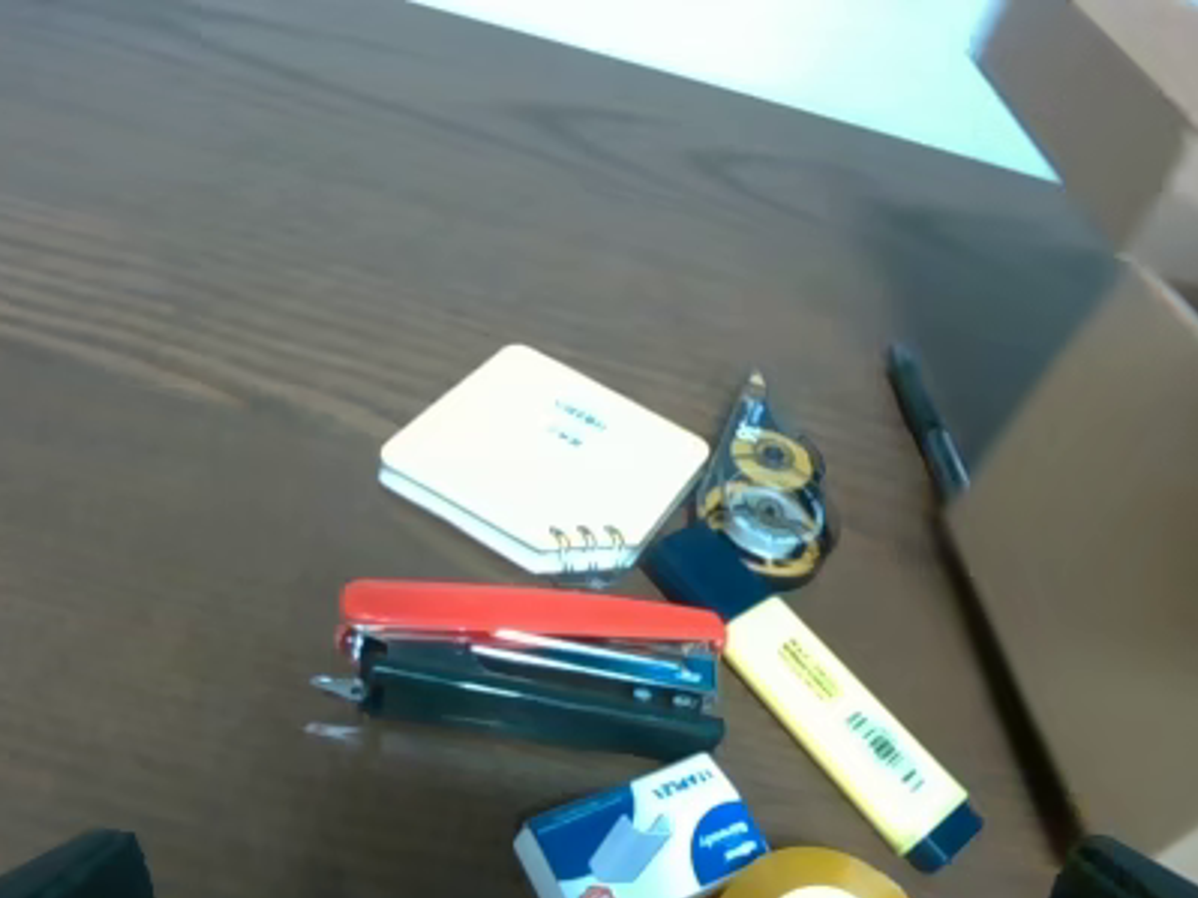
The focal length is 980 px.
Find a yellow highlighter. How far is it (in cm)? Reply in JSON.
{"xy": [896, 782], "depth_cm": 25.1}
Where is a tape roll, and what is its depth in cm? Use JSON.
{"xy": [809, 890], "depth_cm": 22.1}
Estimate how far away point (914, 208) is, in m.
0.513
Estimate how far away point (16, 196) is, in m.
0.348
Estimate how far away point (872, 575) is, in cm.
32.2
